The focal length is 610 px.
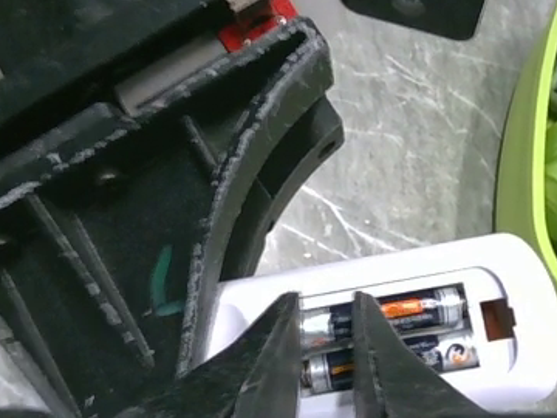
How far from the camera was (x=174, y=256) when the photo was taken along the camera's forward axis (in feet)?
0.487

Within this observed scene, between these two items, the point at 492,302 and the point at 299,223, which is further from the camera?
the point at 299,223

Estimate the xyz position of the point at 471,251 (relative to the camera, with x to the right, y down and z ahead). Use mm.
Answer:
(50, 11, 154)

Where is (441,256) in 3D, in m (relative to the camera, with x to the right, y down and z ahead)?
(0.043, 0.012, 0.155)

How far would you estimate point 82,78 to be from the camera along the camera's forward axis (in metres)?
0.144

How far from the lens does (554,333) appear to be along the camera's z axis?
0.145m

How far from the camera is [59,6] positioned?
0.159m

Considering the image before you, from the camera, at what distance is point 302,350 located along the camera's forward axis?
15.1 cm

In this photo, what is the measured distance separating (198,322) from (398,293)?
0.164ft

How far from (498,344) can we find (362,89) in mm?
322

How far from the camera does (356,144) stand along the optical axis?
1.405 feet

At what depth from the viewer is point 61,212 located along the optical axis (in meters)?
0.149

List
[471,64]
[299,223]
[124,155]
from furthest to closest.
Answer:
[471,64] → [299,223] → [124,155]

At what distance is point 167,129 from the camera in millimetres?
148

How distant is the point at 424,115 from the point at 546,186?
109 millimetres

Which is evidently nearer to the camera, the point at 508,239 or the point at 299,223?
the point at 508,239

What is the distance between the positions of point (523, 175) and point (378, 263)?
264 millimetres

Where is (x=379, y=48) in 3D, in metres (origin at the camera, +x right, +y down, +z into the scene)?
(0.077, -0.121, 0.460)

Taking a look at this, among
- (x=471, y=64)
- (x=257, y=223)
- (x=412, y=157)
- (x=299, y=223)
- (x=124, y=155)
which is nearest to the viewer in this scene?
(x=124, y=155)

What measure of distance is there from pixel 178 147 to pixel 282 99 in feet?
0.094

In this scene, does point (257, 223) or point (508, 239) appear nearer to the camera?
point (508, 239)

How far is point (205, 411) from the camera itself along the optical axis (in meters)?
0.080

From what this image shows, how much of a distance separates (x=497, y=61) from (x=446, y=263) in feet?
1.273
